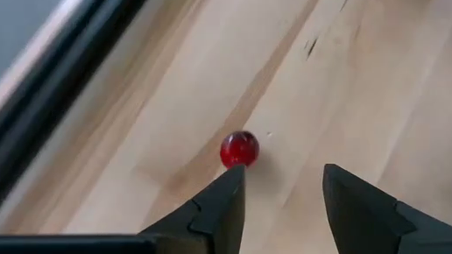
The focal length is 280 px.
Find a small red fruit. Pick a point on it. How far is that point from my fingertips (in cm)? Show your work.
Where the fingertips would meet: pixel (290, 178), depth: about 11.0 cm
Small red fruit: pixel (239, 150), depth: about 15.7 cm
Forward = object depth - fingertip depth = 15.7 - 11.0 = 4.7 cm
Right of the fingertips: about -2.3 cm
Down from the fingertips: about -0.7 cm
Distance = sqrt(forward^2 + right^2 + down^2) = sqrt(4.7^2 + (-2.3)^2 + (-0.7)^2) = 5.3 cm
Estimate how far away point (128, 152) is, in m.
0.17
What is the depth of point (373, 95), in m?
0.18
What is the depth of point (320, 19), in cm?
19.1
